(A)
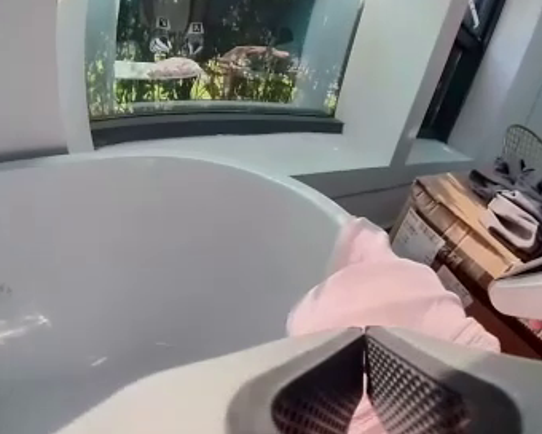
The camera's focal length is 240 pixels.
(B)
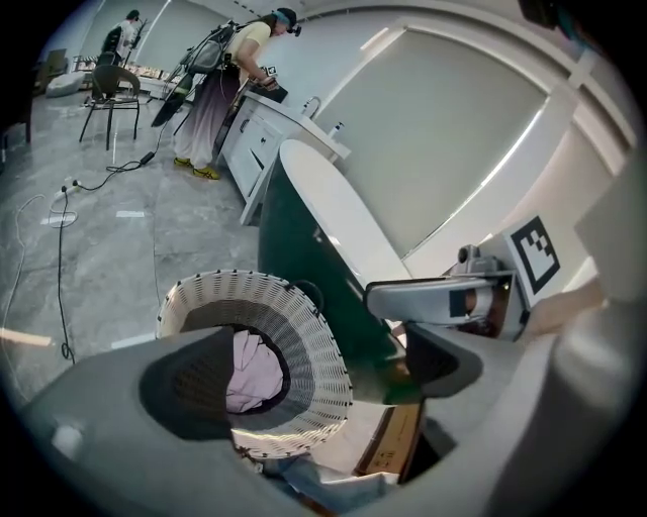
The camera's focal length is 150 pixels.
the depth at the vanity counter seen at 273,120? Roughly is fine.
The depth is 73 centimeters.

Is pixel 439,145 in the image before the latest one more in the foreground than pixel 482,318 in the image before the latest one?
Nope

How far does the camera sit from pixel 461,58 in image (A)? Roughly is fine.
The camera is 92 centimeters from pixel 461,58 in image (A).

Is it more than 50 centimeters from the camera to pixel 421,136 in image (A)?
Yep

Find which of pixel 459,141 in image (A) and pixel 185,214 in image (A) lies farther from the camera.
Pixel 459,141 in image (A).

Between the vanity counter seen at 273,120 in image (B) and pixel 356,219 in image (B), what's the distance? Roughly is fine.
80 centimeters

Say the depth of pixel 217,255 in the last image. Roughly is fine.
About 74 centimeters from the camera.

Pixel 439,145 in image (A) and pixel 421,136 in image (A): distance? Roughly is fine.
12 centimeters

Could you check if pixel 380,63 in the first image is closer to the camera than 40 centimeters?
Nope

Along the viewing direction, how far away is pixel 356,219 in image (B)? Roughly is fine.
Approximately 88 centimeters.

